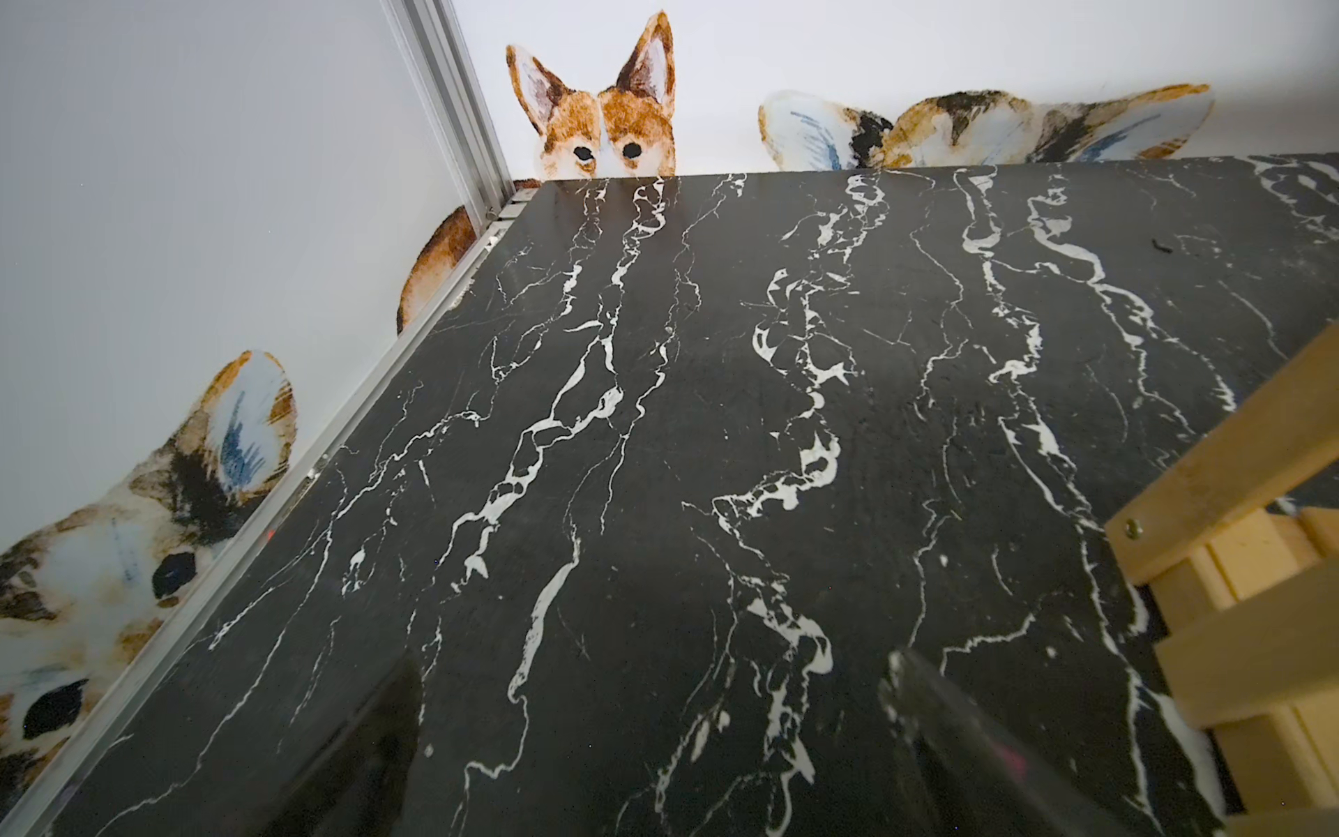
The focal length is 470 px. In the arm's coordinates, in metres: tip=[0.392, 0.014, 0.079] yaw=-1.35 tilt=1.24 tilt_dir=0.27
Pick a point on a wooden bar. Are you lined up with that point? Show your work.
Wooden bar: at (1160, 527)
Going straight down, the gripper lands at: (682, 746)
Error right in the image ≈ 0.151 m
Error up in the image ≈ 0.045 m
Image right, in the arm's axes = (cos(yaw), sin(yaw)) = (cos(-1.35), sin(-1.35)) = (0.219, -0.976)
Image up, in the arm's axes = (-sin(yaw), cos(yaw)) = (0.976, 0.219)
Move = error right · image right + error up · image up = 0.151 · (0.219, -0.976) + 0.045 · (0.976, 0.219) = (0.077, -0.138) m
Goal = tip + move = (0.392, 0.014) + (0.077, -0.138) = (0.469, -0.124) m
Length of the move = √(0.077² + (-0.138)²) = 0.158 m
Lined up (within 0.02 m)? 0.158 ≥ 0.02, so no
